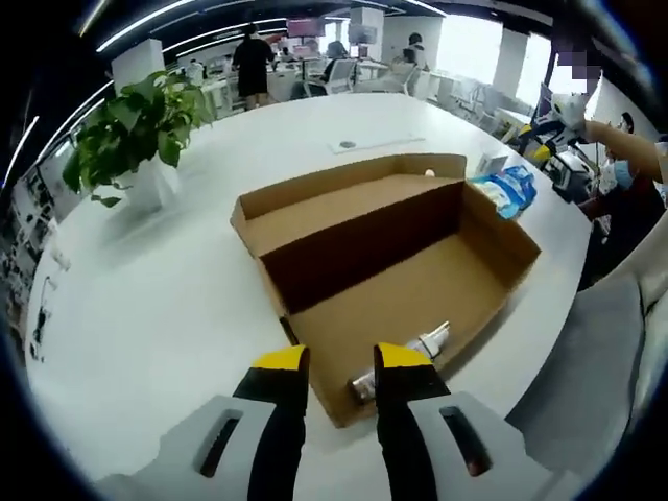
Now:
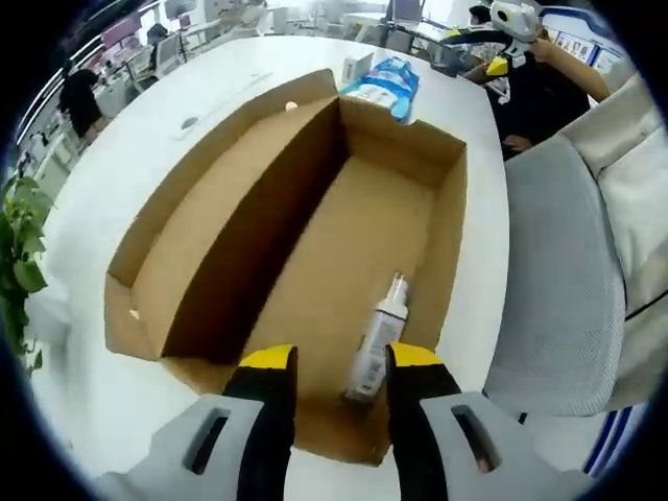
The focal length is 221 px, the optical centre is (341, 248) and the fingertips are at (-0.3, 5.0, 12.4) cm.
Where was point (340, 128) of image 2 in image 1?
[456, 207]
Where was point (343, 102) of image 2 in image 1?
[466, 188]
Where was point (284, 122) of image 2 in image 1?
[415, 182]
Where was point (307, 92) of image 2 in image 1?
[444, 168]
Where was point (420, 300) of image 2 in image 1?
[452, 346]
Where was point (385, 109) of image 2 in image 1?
[494, 204]
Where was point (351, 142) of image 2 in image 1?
[459, 221]
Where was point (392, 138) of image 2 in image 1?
[492, 228]
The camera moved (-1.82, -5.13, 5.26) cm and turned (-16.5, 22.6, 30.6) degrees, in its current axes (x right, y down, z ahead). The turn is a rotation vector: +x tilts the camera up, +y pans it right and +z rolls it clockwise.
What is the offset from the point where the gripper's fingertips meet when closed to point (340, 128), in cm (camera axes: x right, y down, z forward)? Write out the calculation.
In image 1: (456, 207)
Lens distortion: too large to triangulate
Estimated depth: about 23.9 cm
Right of the camera: about -0.1 cm
Down from the camera: about -14.4 cm
Offset = (right, down, depth) - fingertips = (-0.1, -14.4, 23.9) - (-0.3, 5.0, 12.4) = (0.2, -19.4, 11.5) cm
Between the fingers? no
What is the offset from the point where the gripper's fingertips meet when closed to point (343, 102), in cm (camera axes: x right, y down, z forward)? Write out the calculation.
In image 1: (466, 188)
Lens distortion: too large to triangulate
Estimated depth: about 20.6 cm
Right of the camera: about 0.2 cm
Down from the camera: about -16.1 cm
Offset = (right, down, depth) - fingertips = (0.2, -16.1, 20.6) - (-0.3, 5.0, 12.4) = (0.5, -21.1, 8.2) cm
Between the fingers? no
